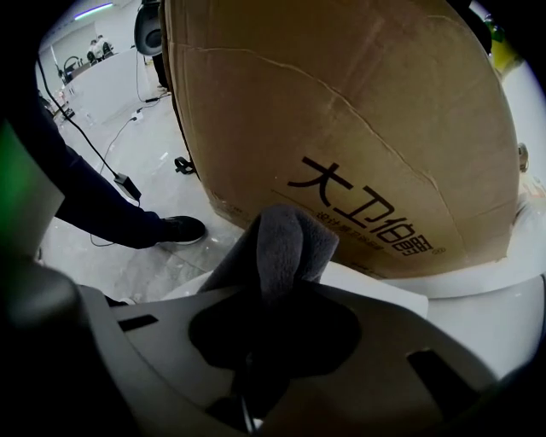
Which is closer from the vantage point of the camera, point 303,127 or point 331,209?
point 303,127

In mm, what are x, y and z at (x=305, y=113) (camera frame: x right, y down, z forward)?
(30, -100, 105)

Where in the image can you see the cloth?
(286, 243)

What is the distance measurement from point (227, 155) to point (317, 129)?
0.139 meters

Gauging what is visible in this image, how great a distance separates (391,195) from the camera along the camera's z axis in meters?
0.135

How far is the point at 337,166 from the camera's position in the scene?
5.50 inches

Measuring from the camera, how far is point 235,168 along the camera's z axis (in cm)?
20.5

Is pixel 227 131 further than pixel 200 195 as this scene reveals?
No

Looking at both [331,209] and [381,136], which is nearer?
[381,136]

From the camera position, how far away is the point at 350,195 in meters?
0.165

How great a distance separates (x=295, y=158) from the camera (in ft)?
0.499

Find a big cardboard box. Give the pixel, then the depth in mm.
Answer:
(341, 129), 104 mm

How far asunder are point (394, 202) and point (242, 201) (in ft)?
0.935

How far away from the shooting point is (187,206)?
0.482m

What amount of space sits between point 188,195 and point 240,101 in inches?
20.25

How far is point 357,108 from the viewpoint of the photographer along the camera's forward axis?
82mm

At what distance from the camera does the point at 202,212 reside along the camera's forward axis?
1.582 ft

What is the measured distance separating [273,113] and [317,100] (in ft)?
0.155

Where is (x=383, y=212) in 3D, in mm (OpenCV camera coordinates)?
(165, -7, 161)
